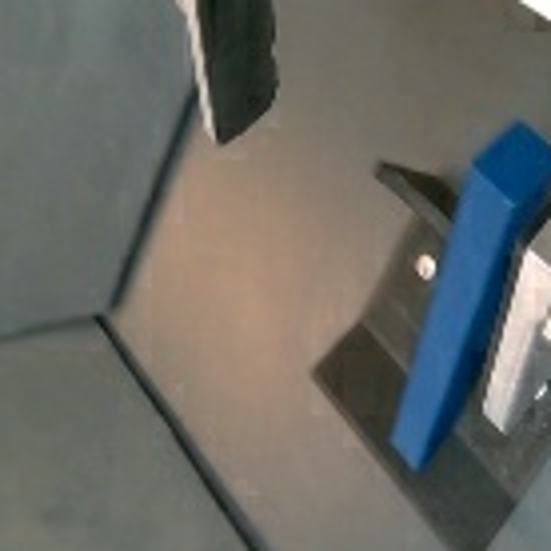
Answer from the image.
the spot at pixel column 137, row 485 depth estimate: 44.8 cm.
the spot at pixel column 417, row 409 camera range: 30.0 cm.
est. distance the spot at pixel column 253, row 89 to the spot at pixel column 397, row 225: 21.0 cm.
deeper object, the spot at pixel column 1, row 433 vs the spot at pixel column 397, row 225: The spot at pixel column 1, row 433.
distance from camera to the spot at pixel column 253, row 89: 16.7 cm.
